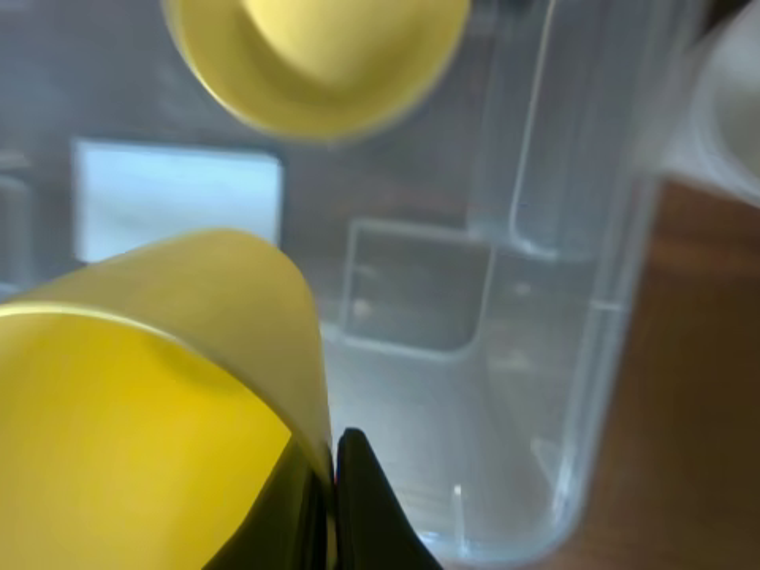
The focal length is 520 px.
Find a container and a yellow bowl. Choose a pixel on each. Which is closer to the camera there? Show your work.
Container: pixel (459, 224), depth ≈ 26.9 cm
Yellow bowl: pixel (319, 68), depth ≈ 21.5 cm
Depths: 21.5 < 26.9
Answer: yellow bowl
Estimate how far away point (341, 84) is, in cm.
21.4
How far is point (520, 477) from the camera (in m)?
0.292
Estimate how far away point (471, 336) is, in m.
0.281
